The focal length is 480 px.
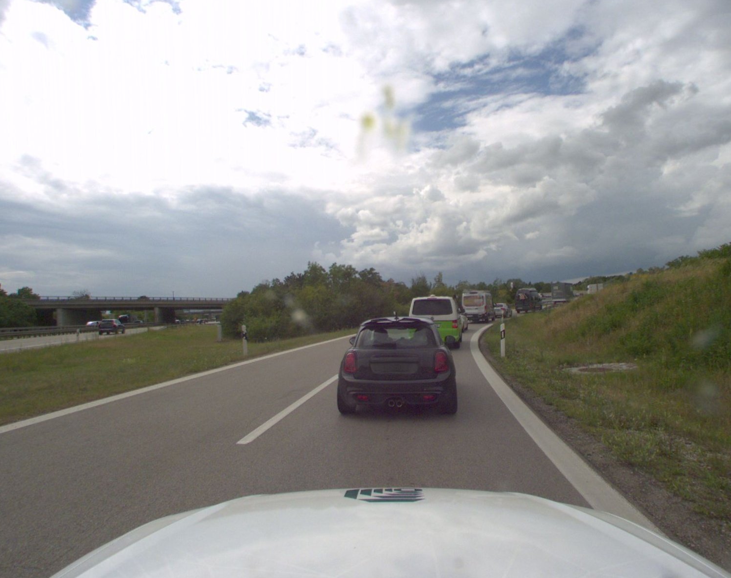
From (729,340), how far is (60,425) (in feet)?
38.9

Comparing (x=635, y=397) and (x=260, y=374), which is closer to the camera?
(x=635, y=397)

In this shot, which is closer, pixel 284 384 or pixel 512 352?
pixel 284 384

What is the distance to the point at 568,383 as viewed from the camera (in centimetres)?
920

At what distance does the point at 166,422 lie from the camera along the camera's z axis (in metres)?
6.71

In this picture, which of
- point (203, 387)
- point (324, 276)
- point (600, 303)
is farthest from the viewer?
point (324, 276)

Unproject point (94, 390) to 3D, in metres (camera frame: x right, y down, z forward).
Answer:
(-5.39, 2.01, 9.53)

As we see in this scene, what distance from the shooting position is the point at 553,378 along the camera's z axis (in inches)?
397

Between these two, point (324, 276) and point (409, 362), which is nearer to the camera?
point (409, 362)

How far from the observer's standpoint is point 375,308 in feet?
153

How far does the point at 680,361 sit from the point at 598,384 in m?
2.38

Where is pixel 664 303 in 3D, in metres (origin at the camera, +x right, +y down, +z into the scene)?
(9.30, 0.44, 14.58)

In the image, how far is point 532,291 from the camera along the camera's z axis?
55.6 m

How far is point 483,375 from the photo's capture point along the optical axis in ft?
34.7

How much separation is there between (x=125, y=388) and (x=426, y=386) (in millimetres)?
6475

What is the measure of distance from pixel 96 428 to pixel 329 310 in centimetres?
3603

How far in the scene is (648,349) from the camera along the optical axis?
11733 mm

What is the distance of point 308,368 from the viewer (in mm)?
12643

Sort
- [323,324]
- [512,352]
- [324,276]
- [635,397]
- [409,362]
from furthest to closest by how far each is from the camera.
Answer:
[324,276], [323,324], [512,352], [635,397], [409,362]

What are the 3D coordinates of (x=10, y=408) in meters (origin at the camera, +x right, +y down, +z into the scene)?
(-5.56, 1.85, 7.53)

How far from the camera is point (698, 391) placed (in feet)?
26.7

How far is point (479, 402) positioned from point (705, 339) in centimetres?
572

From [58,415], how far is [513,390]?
7.49m
